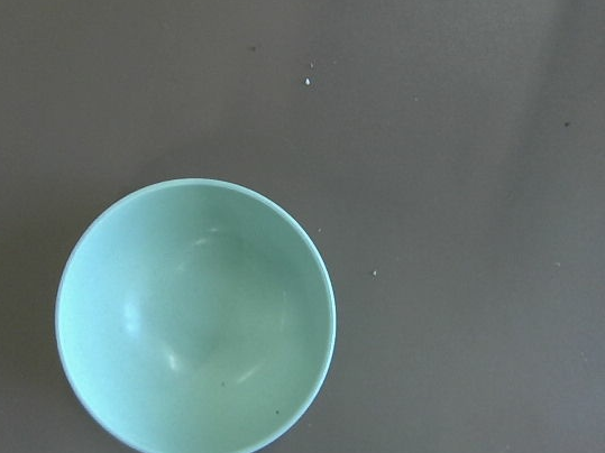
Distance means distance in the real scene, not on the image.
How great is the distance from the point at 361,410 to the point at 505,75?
207 millimetres

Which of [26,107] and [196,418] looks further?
[26,107]

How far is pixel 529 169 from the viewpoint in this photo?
0.290 m

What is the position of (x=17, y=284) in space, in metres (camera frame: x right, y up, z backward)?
(-0.169, -0.034, -0.311)

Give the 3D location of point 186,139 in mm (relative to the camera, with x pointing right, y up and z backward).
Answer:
(-68, 51, -304)

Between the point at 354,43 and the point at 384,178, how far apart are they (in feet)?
0.264

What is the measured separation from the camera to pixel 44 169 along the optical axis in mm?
310

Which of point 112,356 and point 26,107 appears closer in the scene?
point 112,356

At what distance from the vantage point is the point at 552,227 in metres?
0.289

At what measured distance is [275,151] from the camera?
0.985ft

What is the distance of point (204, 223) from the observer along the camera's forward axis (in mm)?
292

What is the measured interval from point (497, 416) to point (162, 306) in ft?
0.657

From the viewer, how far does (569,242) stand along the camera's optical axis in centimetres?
28.9

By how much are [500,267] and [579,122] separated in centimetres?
9.3

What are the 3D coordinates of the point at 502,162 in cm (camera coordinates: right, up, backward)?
(11.3, 3.7, -29.1)

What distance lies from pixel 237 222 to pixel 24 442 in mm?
184

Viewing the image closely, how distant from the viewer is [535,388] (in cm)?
29.0

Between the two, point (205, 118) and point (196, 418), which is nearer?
point (196, 418)

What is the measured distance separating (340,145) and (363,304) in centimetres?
9.2

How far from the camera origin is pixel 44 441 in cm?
31.0

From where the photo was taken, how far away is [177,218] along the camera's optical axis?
0.934 ft
